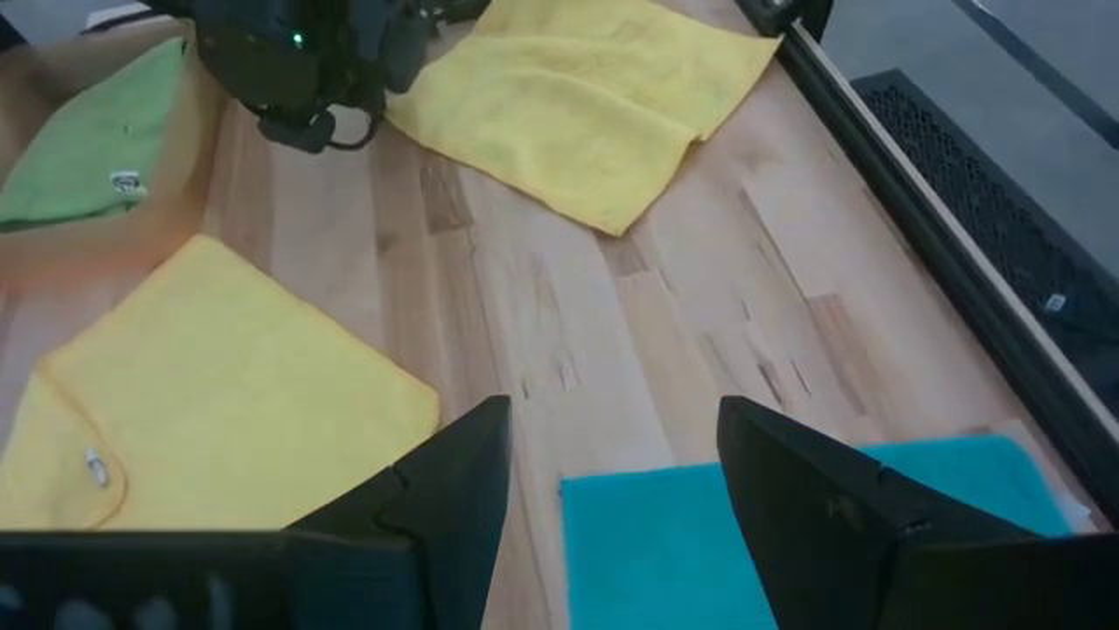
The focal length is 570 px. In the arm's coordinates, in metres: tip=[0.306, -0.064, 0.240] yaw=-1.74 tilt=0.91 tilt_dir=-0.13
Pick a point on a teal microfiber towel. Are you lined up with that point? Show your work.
Teal microfiber towel: pixel (661, 574)
Spot straight below the gripper: (604, 583)
Offset right in the picture ≈ 0.033 m
Offset up in the picture ≈ 0.005 m
Picture right, in the arm's axes = (cos(yaw), sin(yaw)) = (cos(-1.74), sin(-1.74)) = (-0.168, -0.986)
Picture up, in the arm's axes = (-sin(yaw), cos(yaw)) = (0.986, -0.168)
Move = offset right * picture right + offset up * picture up = 0.033 * (-0.168, -0.986) + 0.005 * (0.986, -0.168) = (-0.001, -0.033) m
New position = tip + move = (0.306, -0.064) + (-0.001, -0.033) = (0.305, -0.097) m
Distance to move = sqrt((-0.001)^2 + (-0.033)^2) = 0.033 m
Lined up (within 0.02 m)? 0.033 >= 0.02, so no
